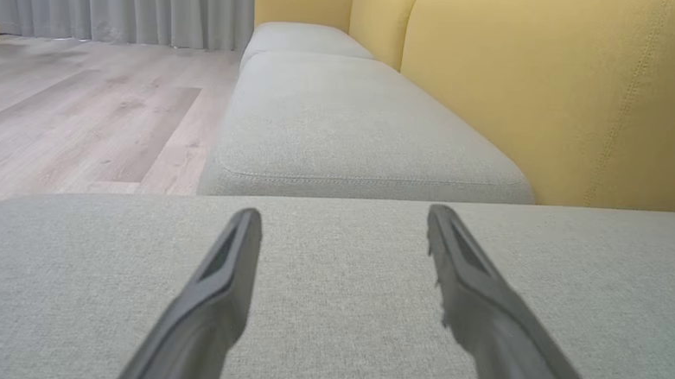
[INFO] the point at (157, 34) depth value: 350cm.
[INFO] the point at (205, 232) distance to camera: 40cm.
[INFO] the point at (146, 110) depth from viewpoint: 192cm.
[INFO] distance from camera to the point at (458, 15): 116cm.
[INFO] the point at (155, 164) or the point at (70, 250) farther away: The point at (155, 164).
